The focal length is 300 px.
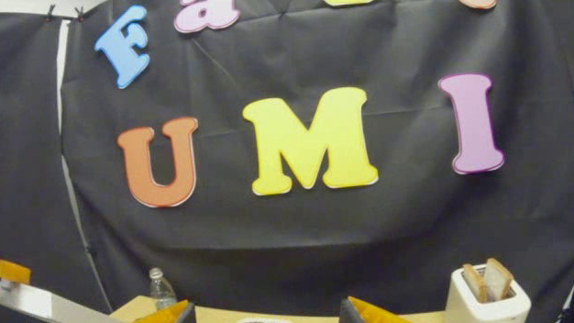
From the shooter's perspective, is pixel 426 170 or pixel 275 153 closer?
pixel 426 170

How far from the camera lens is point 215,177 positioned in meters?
0.865

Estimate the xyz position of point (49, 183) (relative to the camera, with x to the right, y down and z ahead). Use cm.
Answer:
(-86.0, 6.6, 82.1)

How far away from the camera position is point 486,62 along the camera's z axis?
2.251 ft

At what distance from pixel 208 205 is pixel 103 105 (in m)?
0.588

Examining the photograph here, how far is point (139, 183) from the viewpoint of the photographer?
34.66 inches

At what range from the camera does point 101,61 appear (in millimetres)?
922

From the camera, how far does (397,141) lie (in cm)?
76.5

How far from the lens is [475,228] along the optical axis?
2.285 ft

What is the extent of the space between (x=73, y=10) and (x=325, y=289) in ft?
5.572

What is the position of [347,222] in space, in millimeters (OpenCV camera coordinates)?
(167, 186, 781)

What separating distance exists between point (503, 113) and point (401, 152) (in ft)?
1.186

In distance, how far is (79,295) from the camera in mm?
817

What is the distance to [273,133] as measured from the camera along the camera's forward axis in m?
0.844

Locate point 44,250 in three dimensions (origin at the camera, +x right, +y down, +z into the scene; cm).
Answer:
(-92.2, 36.0, 79.3)

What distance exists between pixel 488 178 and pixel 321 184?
1.602 feet

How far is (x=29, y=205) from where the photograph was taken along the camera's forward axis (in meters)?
0.785

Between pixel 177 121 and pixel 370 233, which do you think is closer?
pixel 370 233

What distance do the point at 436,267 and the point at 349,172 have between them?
0.405 meters

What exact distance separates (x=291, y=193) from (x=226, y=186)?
196 millimetres

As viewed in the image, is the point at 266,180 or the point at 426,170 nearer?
the point at 426,170
